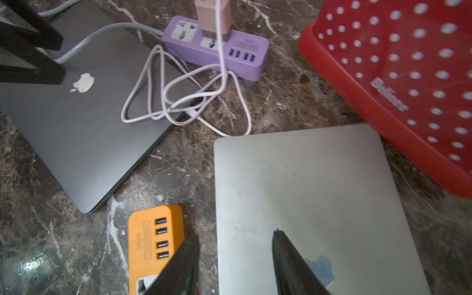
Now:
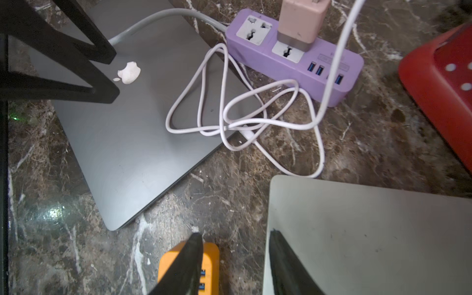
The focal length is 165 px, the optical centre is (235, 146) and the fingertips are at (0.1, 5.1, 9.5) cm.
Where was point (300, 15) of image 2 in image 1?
[210, 14]
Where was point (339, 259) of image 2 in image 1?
[269, 187]
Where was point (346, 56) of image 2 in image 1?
[256, 40]
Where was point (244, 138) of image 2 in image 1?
[190, 117]
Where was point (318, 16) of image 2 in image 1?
[221, 12]
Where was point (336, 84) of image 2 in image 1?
[251, 62]
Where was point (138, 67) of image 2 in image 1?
[92, 76]
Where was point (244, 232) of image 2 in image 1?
[200, 189]
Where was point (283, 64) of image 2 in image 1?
[210, 53]
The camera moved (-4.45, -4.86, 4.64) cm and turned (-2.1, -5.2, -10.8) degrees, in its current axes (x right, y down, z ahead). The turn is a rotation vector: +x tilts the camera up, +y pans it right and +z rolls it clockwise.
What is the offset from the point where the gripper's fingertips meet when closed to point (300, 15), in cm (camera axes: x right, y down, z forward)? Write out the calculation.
Match in image 1: (210, 14)
Lens distortion: small
Corrected for the turn = (210, 14) rotated by (2.1, 5.2, 10.8) degrees = (251, 3)
Shift in x = 251 - 300 = -49 px
Pixels from centre = 251 - 235 = 16 px
Depth = (focal length * move right - pixels from centre * move ahead) / shift = (165 * (-4.45) - 16 * 4.64) / (-49) = (-734.25 - 74.24) / (-49) = -808.49 / (-49) = 16.5 cm
Right of the camera: about 6.6 cm
Down from the camera: about -12.2 cm
From the fingertips = (right, down, depth) - fingertips = (6.6, -12.2, 16.5) - (0.1, 5.1, 9.5) = (6.5, -17.3, 7.0) cm
Between the fingers? no
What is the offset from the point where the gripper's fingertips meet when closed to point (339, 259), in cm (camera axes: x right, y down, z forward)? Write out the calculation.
Match in image 1: (269, 187)
Lens distortion: small
Corrected for the turn = (269, 187) rotated by (2.1, 5.2, 10.8) degrees = (277, 189)
Shift in y = 189 - 259 = -70 px
Pixels from centre = 189 - 146 = 43 px
Depth = (focal length * move down - pixels from centre * move ahead) / shift = (165 * (-4.86) - 43 * 4.64) / (-70) = (-801.9 - 199.52) / (-70) = -1001.42 / (-70) = 14.3 cm
Right of the camera: about 9.0 cm
Down from the camera: about 9.2 cm
From the fingertips = (right, down, depth) - fingertips = (9.0, 9.2, 14.3) - (0.1, 5.1, 9.5) = (8.9, 4.1, 4.8) cm
Between the fingers? no
